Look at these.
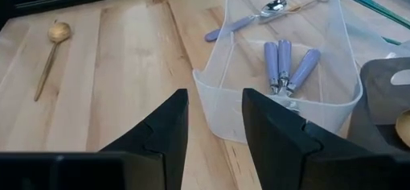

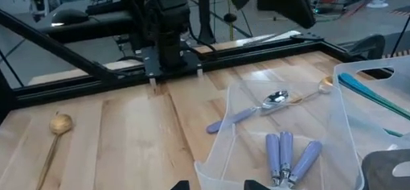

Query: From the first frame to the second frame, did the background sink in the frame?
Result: Yes
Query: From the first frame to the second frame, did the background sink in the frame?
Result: Yes
